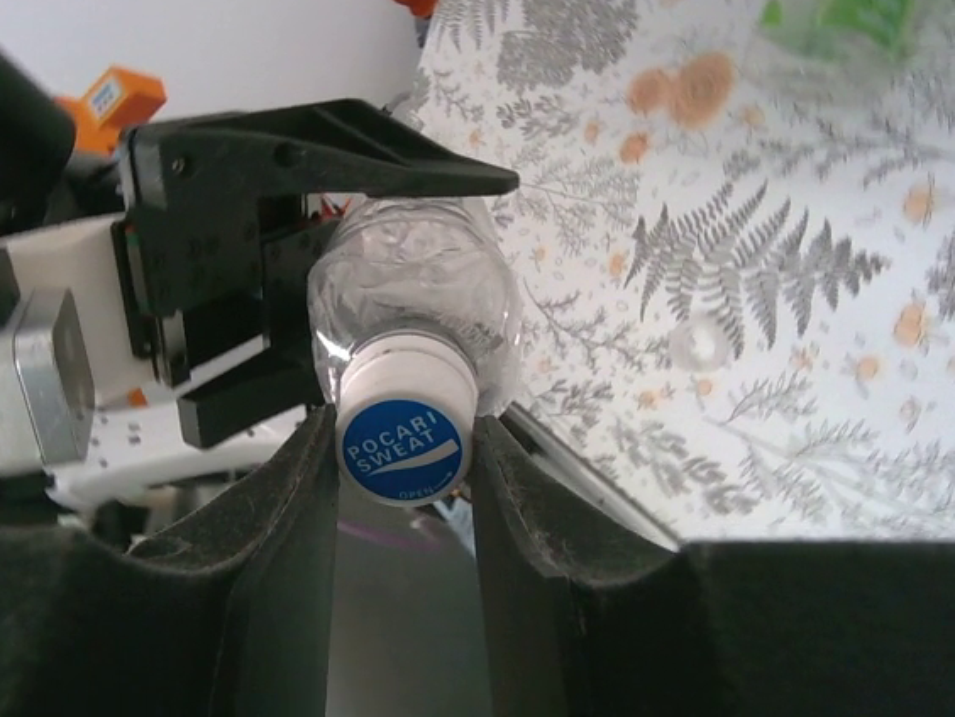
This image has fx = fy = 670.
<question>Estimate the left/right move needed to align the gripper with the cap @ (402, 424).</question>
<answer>0.1 cm to the left</answer>
